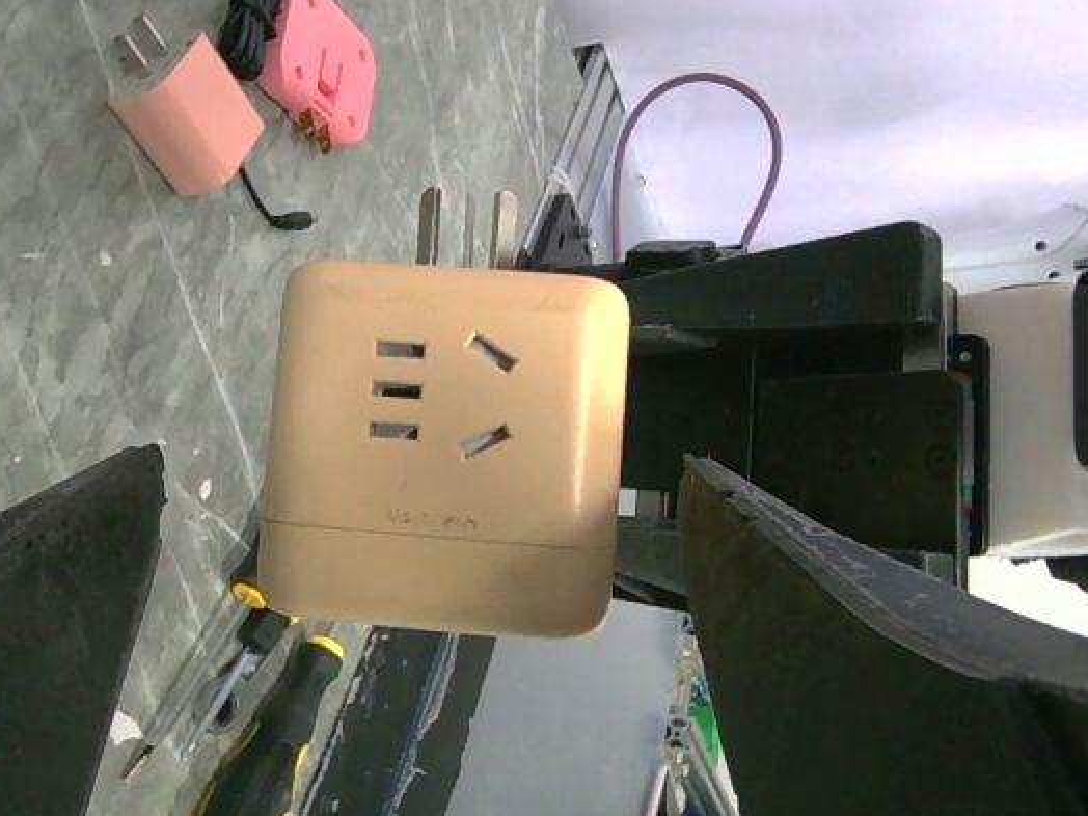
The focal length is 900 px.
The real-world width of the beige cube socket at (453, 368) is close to 5.5 cm.
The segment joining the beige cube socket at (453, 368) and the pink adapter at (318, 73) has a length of 29.0 cm.
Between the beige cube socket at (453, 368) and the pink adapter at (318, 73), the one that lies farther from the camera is the pink adapter.
